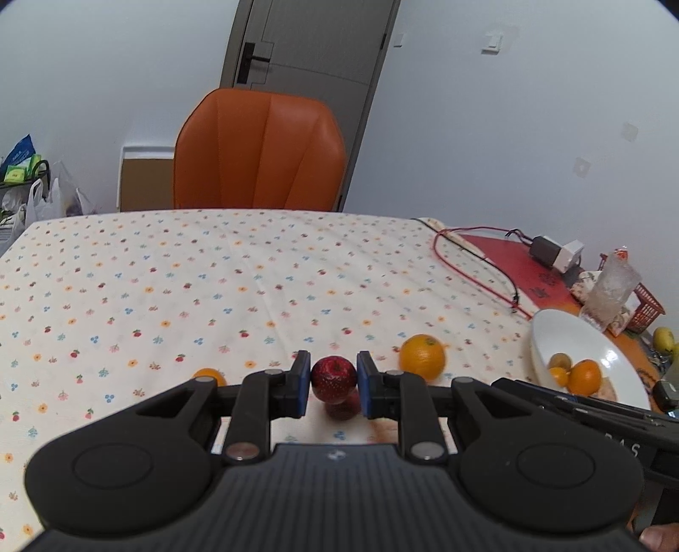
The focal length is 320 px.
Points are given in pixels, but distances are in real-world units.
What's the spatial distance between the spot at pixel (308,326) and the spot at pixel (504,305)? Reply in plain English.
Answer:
Measured in 3D, the distance from the spot at pixel (308,326) to the spot at pixel (504,305) is 10.8 in.
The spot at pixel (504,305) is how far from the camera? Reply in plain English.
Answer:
From where the picture was taken, the spot at pixel (504,305) is about 15.1 in away.
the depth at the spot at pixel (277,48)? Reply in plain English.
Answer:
The estimated depth of the spot at pixel (277,48) from the camera is 52.4 in.
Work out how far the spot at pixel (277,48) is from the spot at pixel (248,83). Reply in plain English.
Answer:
Taking depth into account, the spot at pixel (277,48) and the spot at pixel (248,83) are 10.0 in apart.
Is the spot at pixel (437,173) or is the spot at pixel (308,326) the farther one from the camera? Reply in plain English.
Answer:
Between the spot at pixel (437,173) and the spot at pixel (308,326), the object deeper in the scene is the spot at pixel (437,173).
